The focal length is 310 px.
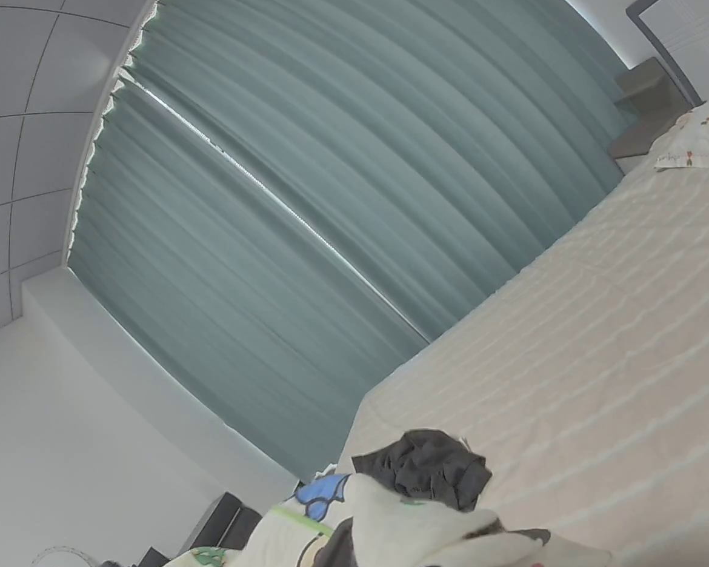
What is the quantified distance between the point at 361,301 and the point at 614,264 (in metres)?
1.208

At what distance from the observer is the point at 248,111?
5.005 ft

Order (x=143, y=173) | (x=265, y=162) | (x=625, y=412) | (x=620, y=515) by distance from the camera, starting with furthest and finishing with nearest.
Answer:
(x=143, y=173)
(x=265, y=162)
(x=625, y=412)
(x=620, y=515)

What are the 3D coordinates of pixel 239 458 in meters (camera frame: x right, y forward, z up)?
(-0.935, 2.124, -1.334)

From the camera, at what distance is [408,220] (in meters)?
1.497

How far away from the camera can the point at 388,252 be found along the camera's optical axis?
5.151ft

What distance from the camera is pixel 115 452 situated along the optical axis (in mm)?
1758

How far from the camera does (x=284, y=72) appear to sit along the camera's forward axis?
1.426 metres

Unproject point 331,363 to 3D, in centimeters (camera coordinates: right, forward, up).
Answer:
(-14.0, 185.4, -47.8)

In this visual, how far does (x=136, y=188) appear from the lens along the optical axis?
6.030ft

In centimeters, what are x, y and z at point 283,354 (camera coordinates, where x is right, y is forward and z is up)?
(-45.5, 192.7, -43.6)

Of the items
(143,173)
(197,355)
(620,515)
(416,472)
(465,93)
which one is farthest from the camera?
(197,355)

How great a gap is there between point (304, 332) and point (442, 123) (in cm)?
131.1

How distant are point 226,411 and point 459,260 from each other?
2.024 meters

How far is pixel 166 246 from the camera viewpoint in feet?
6.258

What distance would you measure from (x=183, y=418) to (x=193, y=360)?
466 mm

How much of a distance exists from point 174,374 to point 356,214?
1934 millimetres

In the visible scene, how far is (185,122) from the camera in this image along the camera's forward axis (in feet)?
5.307

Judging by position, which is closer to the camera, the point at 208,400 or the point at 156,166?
the point at 156,166

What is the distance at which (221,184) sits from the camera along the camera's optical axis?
1681 millimetres

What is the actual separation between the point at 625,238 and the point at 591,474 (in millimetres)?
667

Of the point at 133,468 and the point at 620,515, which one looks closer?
the point at 620,515

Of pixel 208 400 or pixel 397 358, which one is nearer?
pixel 397 358
